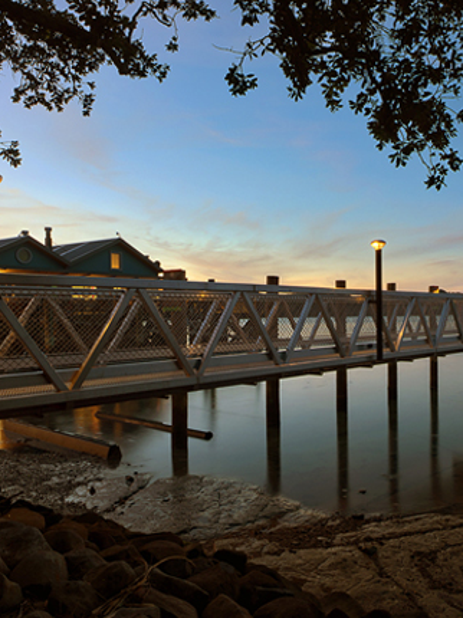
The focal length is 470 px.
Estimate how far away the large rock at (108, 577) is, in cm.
354.9
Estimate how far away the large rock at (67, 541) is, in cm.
432.8
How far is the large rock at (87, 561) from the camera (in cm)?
377.5
